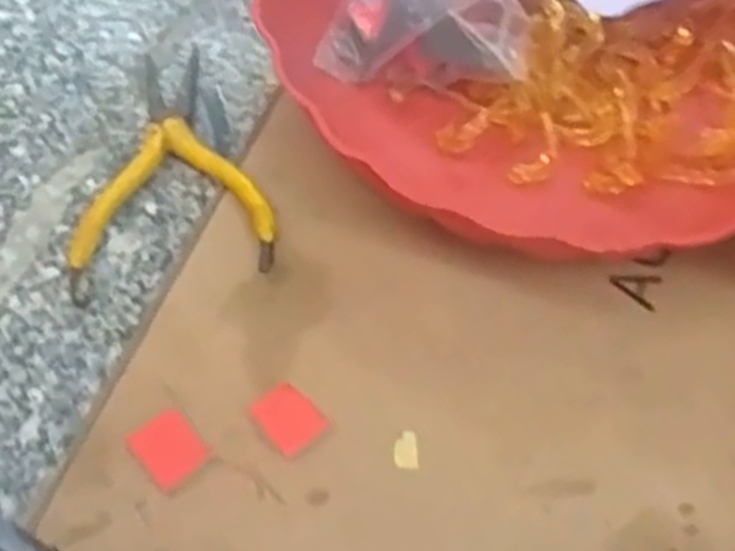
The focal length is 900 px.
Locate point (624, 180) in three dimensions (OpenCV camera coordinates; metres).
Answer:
(0.101, -0.037, 0.354)

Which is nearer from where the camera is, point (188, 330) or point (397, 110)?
point (188, 330)

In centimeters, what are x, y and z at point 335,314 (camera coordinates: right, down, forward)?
(-1.2, 1.4, 32.6)

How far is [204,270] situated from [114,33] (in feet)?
0.450

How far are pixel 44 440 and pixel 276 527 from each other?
0.088m

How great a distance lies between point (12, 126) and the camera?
373 mm

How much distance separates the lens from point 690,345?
32.7 cm

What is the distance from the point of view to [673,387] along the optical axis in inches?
12.58

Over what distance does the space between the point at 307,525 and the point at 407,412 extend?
0.051 m

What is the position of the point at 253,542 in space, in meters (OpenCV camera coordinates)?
(-0.037, 0.086, 0.288)

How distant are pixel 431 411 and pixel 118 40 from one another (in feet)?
0.722

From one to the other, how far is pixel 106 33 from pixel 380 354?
7.87 inches

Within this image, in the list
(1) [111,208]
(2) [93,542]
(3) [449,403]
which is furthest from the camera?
(1) [111,208]

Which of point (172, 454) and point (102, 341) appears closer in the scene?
point (172, 454)

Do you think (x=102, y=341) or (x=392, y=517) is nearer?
(x=392, y=517)

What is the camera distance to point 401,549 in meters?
0.289

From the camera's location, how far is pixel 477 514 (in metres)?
0.295

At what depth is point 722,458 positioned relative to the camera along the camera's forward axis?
306 mm

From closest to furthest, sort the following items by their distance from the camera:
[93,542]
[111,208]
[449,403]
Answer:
[93,542] < [449,403] < [111,208]

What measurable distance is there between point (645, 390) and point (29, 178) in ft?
0.828

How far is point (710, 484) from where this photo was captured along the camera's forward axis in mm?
302

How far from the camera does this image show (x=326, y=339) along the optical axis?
320mm

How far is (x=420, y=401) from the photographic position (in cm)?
31.2
